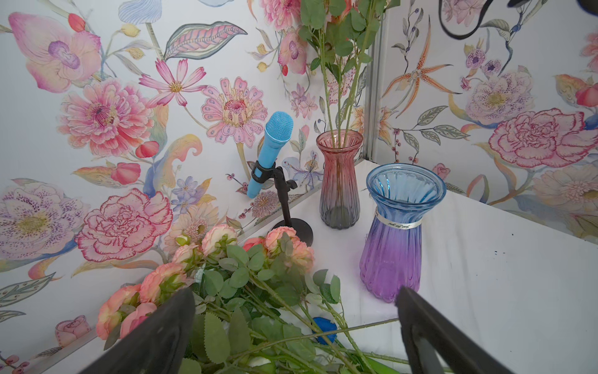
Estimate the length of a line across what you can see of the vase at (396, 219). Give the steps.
Physical span: about 22.6 cm
Edges: (375, 295), (412, 164)
Span in pixels = sqrt((412 - 375)^2 + (295 - 164)^2) = 136 px
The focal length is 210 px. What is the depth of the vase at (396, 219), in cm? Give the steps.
Depth = focal length * physical span / span in pixels = 210 * 22.6 / 136 = 34.9 cm
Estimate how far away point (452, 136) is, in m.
0.60
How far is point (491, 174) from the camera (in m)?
0.56
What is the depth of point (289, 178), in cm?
63.2
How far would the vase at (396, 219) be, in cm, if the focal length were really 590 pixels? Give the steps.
Depth = focal length * physical span / span in pixels = 590 * 22.6 / 136 = 98.0 cm
